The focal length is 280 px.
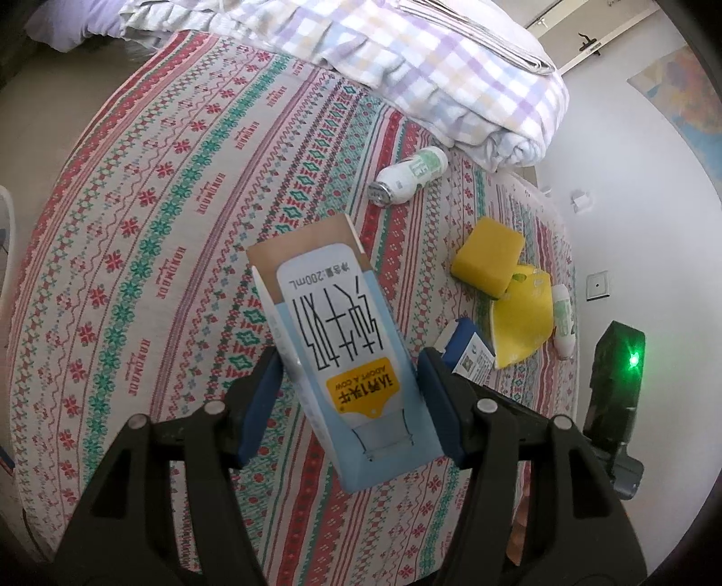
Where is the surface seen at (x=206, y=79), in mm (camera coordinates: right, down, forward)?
(-157, -225, 207)

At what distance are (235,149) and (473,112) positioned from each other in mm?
258

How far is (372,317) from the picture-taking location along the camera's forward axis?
4.45 inches

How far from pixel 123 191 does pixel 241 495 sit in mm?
244

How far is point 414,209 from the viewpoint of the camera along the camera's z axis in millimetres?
275

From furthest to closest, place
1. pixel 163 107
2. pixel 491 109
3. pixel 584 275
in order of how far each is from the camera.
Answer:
pixel 584 275 → pixel 491 109 → pixel 163 107

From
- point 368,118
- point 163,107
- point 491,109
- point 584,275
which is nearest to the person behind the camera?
point 163,107

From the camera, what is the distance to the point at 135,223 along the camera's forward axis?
0.16 m

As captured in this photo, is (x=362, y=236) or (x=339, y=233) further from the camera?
(x=362, y=236)

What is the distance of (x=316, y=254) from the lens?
0.12 meters

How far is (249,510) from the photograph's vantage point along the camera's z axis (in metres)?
0.14

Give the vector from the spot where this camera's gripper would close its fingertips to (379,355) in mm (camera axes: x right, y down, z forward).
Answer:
(12, -6, -21)

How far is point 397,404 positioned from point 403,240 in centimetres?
18.0

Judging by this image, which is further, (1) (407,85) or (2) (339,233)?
(1) (407,85)

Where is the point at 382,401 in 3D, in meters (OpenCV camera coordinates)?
(0.013, 0.048, 0.106)

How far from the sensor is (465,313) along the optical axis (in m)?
0.27

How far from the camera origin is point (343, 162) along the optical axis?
252 millimetres

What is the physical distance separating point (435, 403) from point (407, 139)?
1.019 ft

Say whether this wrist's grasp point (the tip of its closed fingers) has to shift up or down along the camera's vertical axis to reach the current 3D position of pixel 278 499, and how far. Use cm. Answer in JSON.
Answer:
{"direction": "down", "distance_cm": 12.0}

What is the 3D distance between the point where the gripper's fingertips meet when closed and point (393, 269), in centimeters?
12.8

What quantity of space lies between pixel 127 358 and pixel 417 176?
0.28m

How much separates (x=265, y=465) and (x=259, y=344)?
0.09 m

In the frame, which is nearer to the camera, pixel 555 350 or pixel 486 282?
pixel 486 282

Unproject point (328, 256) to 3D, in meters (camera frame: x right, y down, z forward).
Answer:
(-0.009, -0.012, 0.116)

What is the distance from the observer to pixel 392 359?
11.0 centimetres

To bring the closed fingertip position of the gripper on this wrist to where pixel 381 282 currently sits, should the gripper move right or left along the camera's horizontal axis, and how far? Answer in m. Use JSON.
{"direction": "right", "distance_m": 0.026}

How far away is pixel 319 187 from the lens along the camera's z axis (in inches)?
9.19
